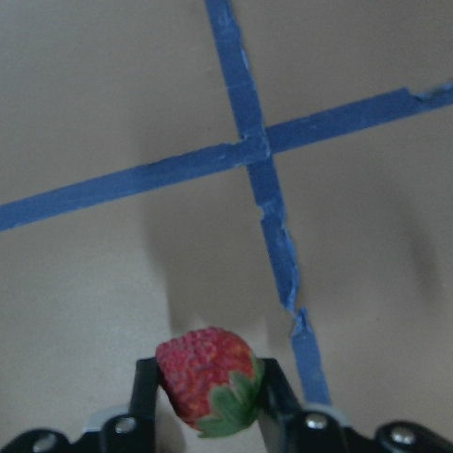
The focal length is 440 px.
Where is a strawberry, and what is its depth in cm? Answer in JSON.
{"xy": [211, 370], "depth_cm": 13.4}
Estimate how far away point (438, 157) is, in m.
0.151
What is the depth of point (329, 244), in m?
0.161
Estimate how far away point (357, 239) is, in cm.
16.0
